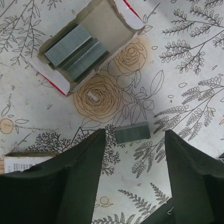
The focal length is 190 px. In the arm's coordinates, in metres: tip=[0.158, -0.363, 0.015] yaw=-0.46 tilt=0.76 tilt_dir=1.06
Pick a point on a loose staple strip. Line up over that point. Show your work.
Loose staple strip: at (131, 132)
Spot straight below the gripper: (133, 132)
Error right in the image ≈ -0.002 m
Error up in the image ≈ -0.001 m
Image right, in the arm's axes = (cos(yaw), sin(yaw)) = (cos(-0.46), sin(-0.46)) = (0.896, -0.444)
Image up, in the arm's axes = (-sin(yaw), cos(yaw)) = (0.444, 0.896)
Move = error right × image right + error up × image up = -0.002 × (0.896, -0.444) + (-0.001) × (0.444, 0.896) = (-0.002, 0.000) m
Goal = tip + move = (0.158, -0.363) + (-0.002, 0.000) = (0.156, -0.363) m
Distance to move = √((-0.002)² + 0.000²) = 0.002 m
Lined up already (within 0.02 m)? 0.002 < 0.02, so yes
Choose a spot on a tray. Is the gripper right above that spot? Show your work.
Tray: at (81, 45)
Spot straight below the gripper: (133, 132)
Error right in the image ≈ -0.039 m
Error up in the image ≈ 0.065 m
Image right, in the arm's axes = (cos(yaw), sin(yaw)) = (cos(-0.46), sin(-0.46)) = (0.896, -0.444)
Image up, in the arm's axes = (-sin(yaw), cos(yaw)) = (0.444, 0.896)
Move = error right × image right + error up × image up = -0.039 × (0.896, -0.444) + 0.065 × (0.444, 0.896) = (-0.006, 0.076) m
Goal = tip + move = (0.158, -0.363) + (-0.006, 0.076) = (0.152, -0.287) m
Distance to move = √((-0.006)² + 0.076²) = 0.076 m
Lined up (within 0.02 m)? 0.076 ≥ 0.02, so no
